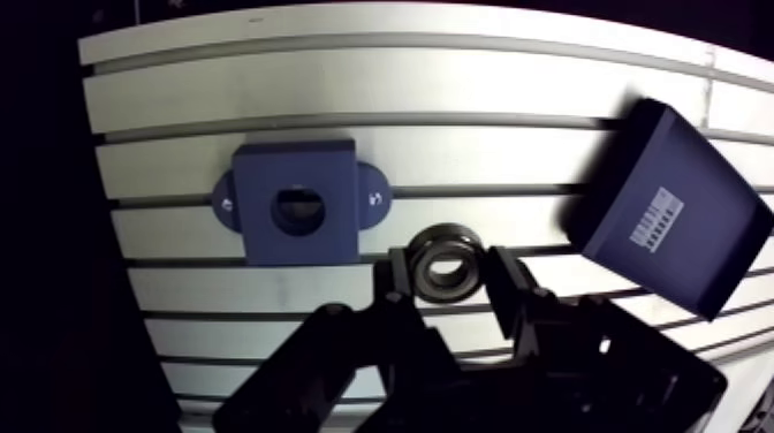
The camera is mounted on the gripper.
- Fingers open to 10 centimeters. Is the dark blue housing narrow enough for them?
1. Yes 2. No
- 1. Yes
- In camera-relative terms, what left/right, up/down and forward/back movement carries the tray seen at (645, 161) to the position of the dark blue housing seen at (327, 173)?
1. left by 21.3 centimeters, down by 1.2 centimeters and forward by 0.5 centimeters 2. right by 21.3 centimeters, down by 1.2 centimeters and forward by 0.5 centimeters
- 1. left by 21.3 centimeters, down by 1.2 centimeters and forward by 0.5 centimeters
